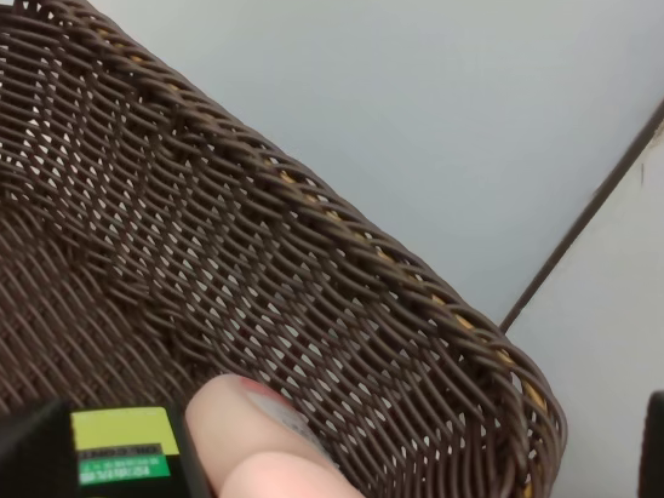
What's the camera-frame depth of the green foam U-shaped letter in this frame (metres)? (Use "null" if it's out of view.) null
